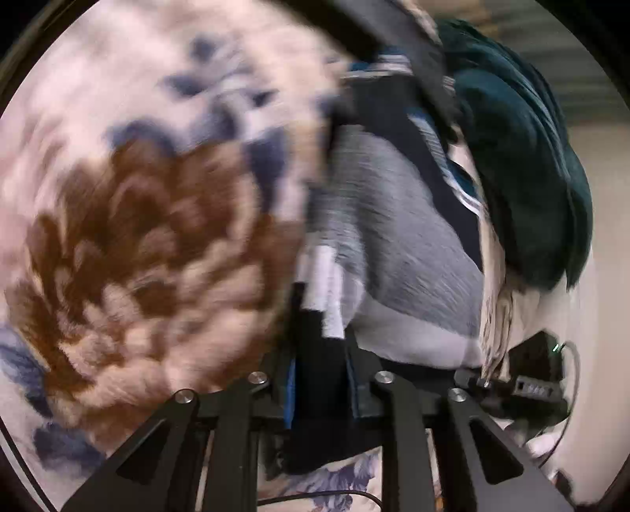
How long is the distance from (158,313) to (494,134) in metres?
0.640

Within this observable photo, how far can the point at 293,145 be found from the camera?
5.93 inches

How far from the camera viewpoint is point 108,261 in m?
0.091

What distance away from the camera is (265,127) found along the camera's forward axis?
0.450 ft

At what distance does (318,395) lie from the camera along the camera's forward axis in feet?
0.305

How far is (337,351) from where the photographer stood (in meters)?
0.101

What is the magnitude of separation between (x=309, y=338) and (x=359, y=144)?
135 mm

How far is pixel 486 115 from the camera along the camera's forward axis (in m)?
0.356

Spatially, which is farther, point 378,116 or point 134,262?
point 378,116

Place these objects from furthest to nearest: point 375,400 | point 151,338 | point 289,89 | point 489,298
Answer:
point 489,298, point 289,89, point 151,338, point 375,400

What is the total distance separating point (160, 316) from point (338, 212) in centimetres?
12.0

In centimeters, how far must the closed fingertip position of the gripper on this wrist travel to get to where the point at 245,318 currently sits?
4.0

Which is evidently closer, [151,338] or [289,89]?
[151,338]

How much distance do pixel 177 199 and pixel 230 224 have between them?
0.034 meters

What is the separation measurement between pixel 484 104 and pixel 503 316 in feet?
1.948

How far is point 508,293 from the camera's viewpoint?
58.1cm

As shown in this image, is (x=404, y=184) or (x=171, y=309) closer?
(x=171, y=309)

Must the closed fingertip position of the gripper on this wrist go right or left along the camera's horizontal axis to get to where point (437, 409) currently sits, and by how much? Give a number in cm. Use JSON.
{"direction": "right", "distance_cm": 4.4}

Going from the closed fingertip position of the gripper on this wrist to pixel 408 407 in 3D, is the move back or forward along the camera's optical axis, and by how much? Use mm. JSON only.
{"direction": "back", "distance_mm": 65}

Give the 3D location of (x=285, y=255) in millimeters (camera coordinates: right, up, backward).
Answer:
(-18, 7, -145)

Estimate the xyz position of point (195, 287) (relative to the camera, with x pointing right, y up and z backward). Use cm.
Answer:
(-6.5, -1.1, -12.0)

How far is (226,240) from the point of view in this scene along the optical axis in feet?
0.421

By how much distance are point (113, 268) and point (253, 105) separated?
0.432 feet

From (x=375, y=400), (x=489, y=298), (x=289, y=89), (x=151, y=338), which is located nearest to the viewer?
(x=375, y=400)

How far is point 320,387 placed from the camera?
94 mm

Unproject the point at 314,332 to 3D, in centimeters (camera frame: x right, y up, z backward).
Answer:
(-0.1, -2.9, -10.5)

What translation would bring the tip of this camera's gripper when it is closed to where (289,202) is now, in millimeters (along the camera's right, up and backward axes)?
(-16, 76, -19)
